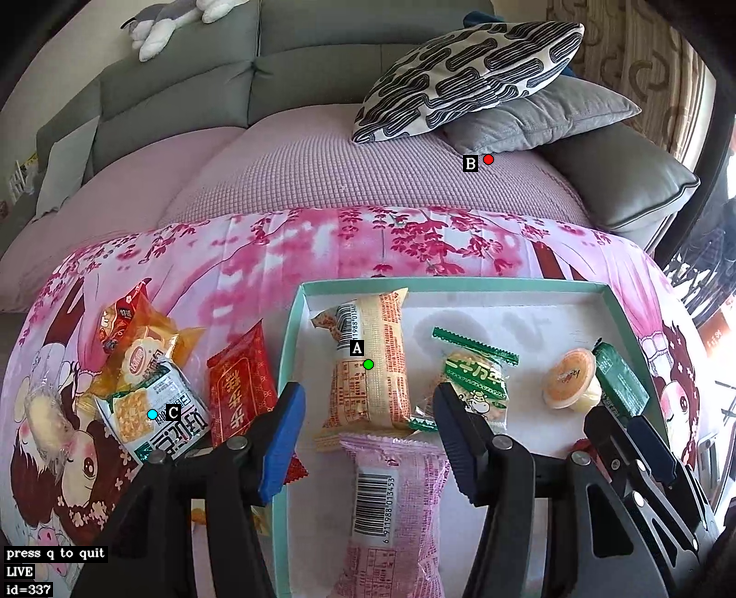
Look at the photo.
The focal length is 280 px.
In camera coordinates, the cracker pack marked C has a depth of 122 mm.
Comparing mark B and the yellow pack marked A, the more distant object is mark B.
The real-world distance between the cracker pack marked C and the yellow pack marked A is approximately 132 mm.
